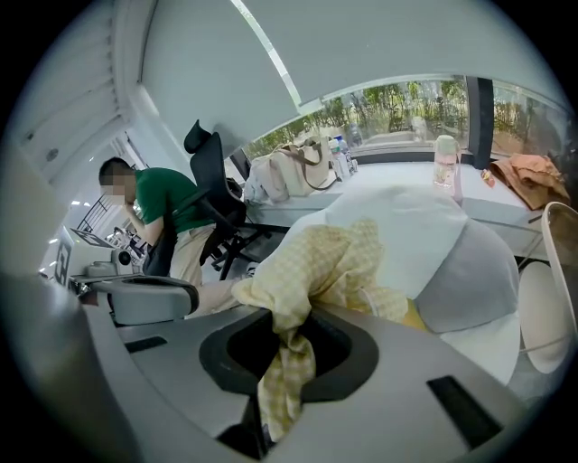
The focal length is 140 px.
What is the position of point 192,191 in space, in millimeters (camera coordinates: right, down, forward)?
(-574, -241, 665)

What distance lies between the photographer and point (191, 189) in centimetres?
66.4

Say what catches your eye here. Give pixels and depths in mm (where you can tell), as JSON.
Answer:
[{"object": "cloth", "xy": [315, 263], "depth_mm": 102}, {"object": "seated person", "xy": [153, 207]}, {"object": "office chair", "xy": [212, 171], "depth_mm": 849}]

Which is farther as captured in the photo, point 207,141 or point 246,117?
point 207,141

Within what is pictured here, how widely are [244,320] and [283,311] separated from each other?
1.03 inches

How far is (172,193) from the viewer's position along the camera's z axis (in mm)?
575

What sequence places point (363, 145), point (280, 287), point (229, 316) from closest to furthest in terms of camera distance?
point (229, 316) < point (280, 287) < point (363, 145)

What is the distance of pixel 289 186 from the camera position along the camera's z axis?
699 mm

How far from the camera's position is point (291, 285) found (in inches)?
3.65

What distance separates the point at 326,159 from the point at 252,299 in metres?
0.708

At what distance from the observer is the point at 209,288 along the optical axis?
621 millimetres

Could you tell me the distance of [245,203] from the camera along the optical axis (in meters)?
0.993

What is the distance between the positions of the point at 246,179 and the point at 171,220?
813mm

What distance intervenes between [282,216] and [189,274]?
69.1 centimetres

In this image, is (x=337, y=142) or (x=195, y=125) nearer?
(x=337, y=142)

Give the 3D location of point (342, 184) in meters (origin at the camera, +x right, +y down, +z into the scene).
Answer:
(0.241, -0.231, 0.612)

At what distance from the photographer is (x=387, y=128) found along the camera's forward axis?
2.256 feet

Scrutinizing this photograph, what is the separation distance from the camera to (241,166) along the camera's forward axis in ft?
3.759
